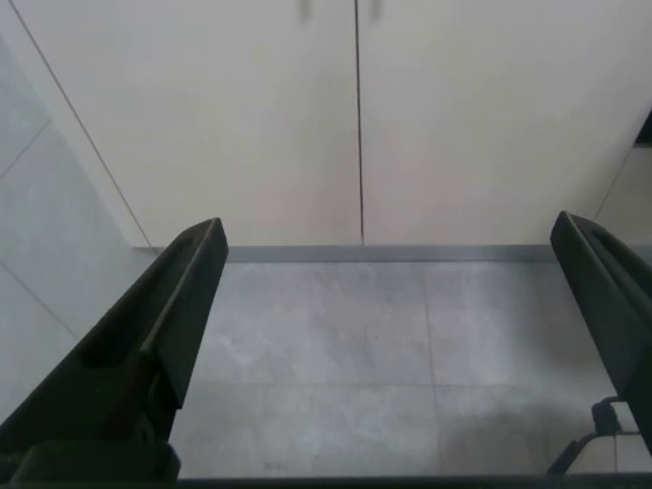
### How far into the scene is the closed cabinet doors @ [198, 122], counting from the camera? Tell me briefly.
Maybe 67.4 centimetres.

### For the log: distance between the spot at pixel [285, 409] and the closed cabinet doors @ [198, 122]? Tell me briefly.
Just about 50.7 centimetres.

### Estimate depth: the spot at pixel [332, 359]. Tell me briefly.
Approximately 85.5 centimetres.

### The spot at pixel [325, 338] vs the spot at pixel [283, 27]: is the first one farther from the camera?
yes

